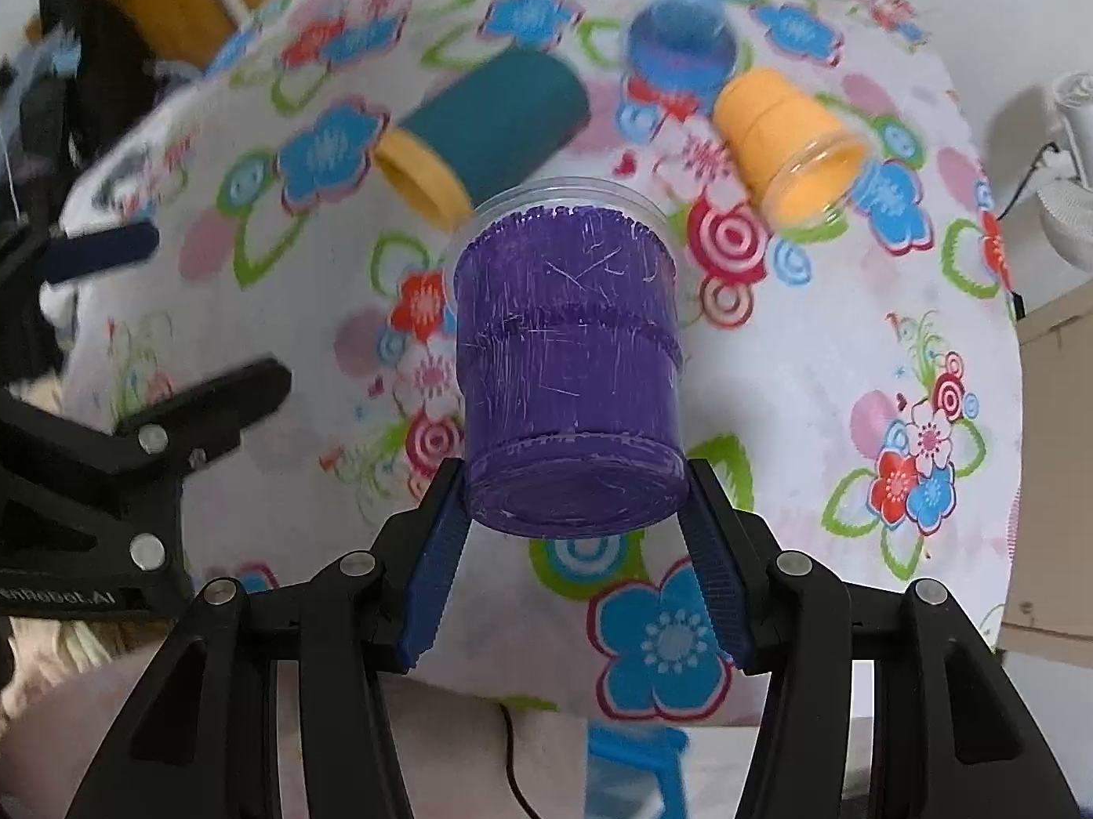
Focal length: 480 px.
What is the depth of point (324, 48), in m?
0.304
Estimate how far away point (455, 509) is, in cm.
10.2
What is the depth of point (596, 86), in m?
0.282
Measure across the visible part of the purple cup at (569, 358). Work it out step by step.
Physical size ≈ 5.6 cm
Edges: (456, 365), (680, 353)
Apparent size = sqrt((680 - 456)^2 + (365 - 353)^2) = 224 px
